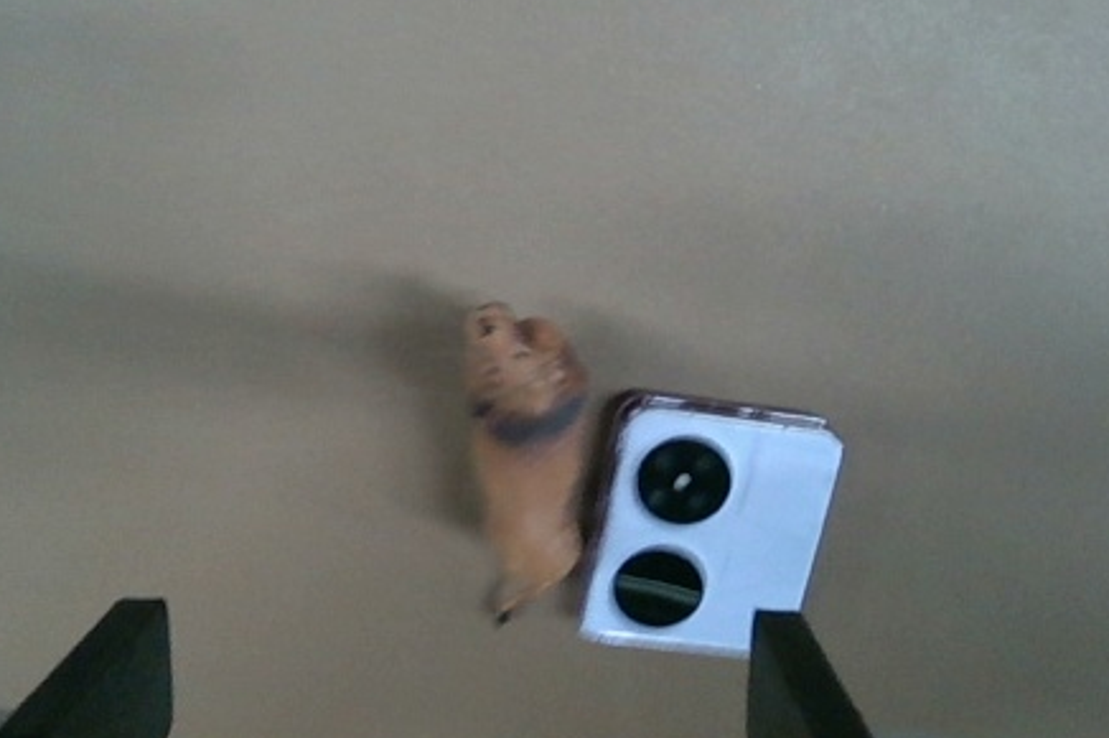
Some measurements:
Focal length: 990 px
For a two-finger grasp, how wide is the phone seen at (x=710, y=489)?
Answer: 0.074 m
If I'm looking through this camera, how far away is the phone seen at (x=710, y=489)?
Answer: 0.312 m
